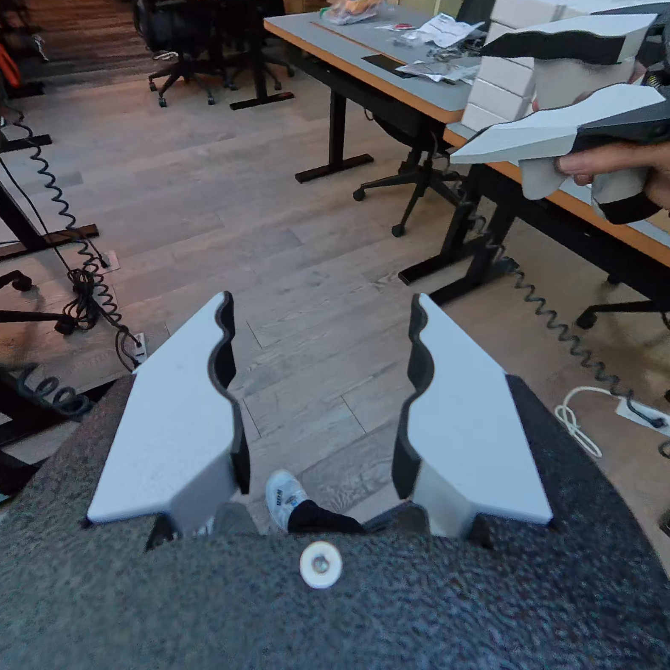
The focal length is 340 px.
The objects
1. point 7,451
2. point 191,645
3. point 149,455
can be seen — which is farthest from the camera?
point 7,451

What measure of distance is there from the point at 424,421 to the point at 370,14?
81.89 inches

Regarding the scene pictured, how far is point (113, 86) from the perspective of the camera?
3004 millimetres

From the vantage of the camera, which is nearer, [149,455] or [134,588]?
[134,588]

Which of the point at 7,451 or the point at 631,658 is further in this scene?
the point at 7,451

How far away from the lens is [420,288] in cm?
160.9

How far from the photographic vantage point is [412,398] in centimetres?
9.3

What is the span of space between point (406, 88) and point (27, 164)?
97.78 inches

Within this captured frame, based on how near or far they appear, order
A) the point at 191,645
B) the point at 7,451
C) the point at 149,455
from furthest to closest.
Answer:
the point at 7,451 → the point at 149,455 → the point at 191,645

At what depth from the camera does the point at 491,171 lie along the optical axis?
3.137 feet

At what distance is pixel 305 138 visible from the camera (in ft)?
8.215

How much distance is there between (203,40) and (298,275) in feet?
7.833

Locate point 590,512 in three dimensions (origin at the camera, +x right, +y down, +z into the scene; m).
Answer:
(0.045, 0.031, 0.063)

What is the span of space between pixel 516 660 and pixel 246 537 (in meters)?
0.038

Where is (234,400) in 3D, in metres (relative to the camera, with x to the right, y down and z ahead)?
(-0.025, 0.016, 0.083)

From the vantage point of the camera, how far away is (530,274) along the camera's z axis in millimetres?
1701

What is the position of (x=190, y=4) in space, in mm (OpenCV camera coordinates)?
(-1038, -2374, 2387)

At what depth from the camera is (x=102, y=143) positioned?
234.9 centimetres

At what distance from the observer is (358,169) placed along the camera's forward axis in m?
2.264

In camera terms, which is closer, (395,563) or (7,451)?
(395,563)

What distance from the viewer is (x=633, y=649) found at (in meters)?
0.047

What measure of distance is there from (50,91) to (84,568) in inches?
171.06

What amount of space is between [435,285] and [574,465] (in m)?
1.637
